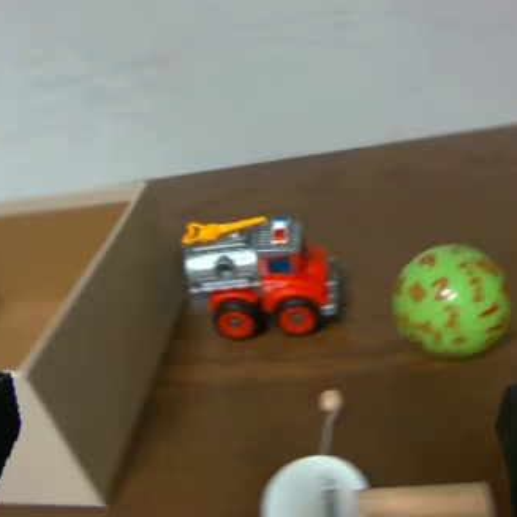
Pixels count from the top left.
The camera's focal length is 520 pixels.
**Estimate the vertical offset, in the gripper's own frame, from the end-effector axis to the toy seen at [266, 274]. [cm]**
Go 9 centimetres down.

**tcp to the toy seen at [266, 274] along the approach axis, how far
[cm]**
22 centimetres from the fingertips.

